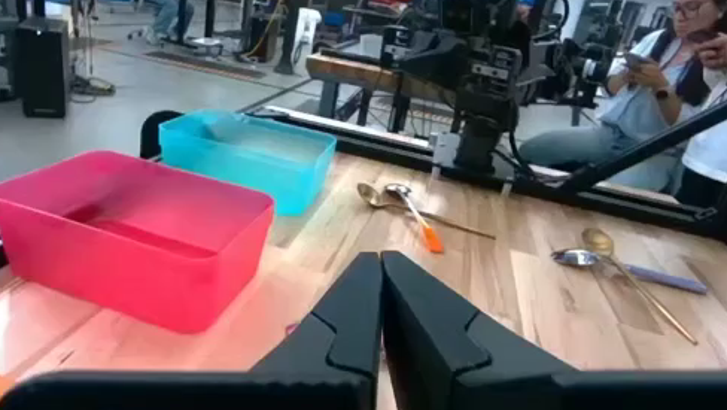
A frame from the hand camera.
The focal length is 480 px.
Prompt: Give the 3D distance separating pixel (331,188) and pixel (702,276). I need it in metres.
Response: That's roughly 0.460 m.

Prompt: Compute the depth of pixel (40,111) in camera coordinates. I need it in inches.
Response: 121.6 in.

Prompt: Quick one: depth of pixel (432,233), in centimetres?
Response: Around 54.7 cm.

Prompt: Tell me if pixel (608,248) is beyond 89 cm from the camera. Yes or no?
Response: No

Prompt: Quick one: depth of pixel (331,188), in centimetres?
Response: 62.7 cm.

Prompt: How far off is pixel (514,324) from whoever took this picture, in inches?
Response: Approximately 16.8 in.

